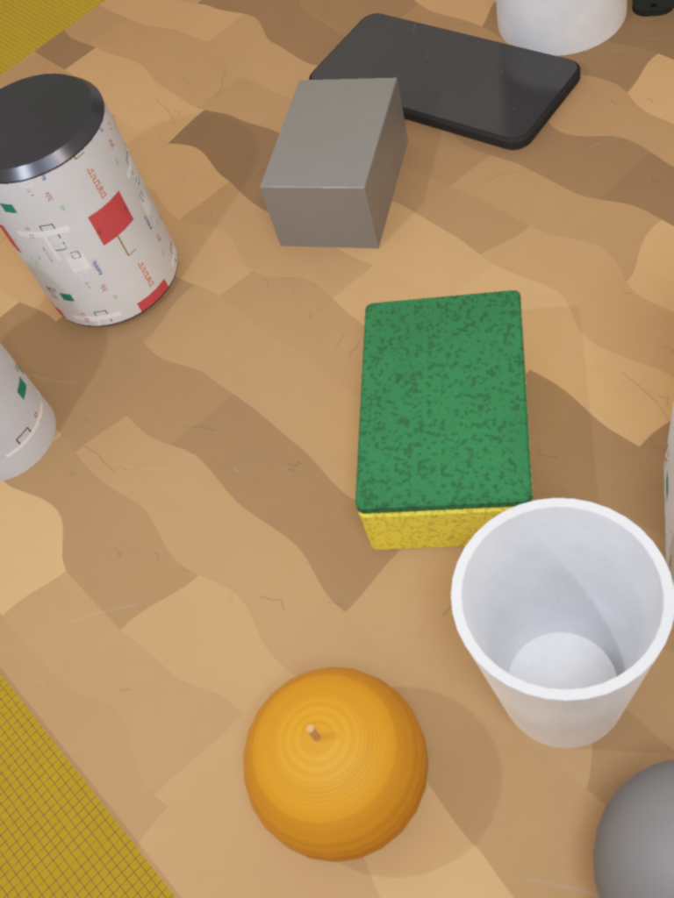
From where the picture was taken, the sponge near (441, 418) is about 39.6 cm away.
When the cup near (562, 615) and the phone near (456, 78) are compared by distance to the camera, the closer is the cup.
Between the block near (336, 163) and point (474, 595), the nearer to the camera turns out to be point (474, 595).
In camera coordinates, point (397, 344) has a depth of 42.2 cm.
